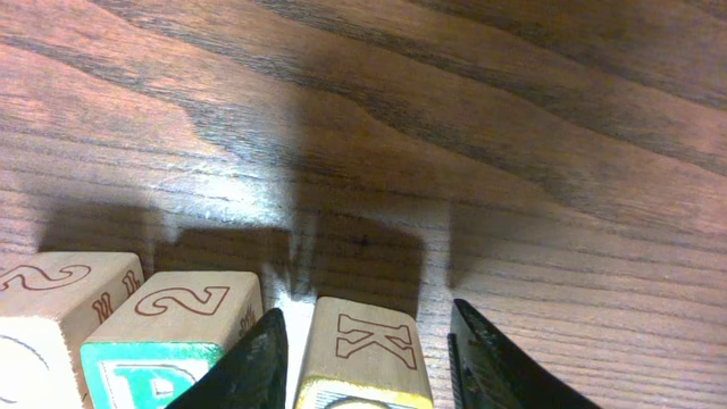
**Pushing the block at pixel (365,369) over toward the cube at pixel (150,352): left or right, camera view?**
left

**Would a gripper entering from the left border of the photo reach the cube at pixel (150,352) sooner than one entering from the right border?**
yes

